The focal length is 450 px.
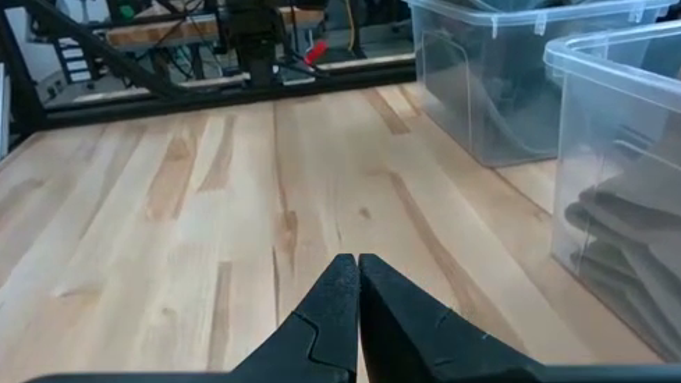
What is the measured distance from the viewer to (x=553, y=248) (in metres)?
0.334

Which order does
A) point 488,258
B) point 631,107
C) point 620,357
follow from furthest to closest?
point 488,258 → point 620,357 → point 631,107

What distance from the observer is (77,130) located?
0.683 metres

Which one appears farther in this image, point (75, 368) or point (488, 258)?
point (488, 258)

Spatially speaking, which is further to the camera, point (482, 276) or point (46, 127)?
point (46, 127)

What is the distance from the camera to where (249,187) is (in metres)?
0.469

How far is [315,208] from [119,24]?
5.382ft

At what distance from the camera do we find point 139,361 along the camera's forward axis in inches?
10.81

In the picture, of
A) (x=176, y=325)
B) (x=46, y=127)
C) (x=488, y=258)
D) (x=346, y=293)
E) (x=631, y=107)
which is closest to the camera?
(x=346, y=293)

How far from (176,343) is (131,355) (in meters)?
0.028

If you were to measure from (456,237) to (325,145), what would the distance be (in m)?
0.234

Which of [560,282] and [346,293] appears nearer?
[346,293]

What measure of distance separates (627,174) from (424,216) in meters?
0.170

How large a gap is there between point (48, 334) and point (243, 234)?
0.527ft

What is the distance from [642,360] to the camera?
0.250 metres

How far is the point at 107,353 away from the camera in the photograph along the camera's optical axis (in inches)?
11.11

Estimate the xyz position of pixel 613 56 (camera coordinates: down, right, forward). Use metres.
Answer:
(-0.086, 0.173, 0.294)

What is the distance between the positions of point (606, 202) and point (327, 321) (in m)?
0.258

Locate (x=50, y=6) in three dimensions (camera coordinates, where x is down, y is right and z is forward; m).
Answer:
(-0.260, -0.407, 0.620)

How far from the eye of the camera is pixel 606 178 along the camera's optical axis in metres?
0.267

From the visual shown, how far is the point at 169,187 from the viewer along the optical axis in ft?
1.586

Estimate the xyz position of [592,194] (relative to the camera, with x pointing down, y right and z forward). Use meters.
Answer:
(0.002, 0.154, 0.283)

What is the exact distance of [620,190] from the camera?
25.9 cm
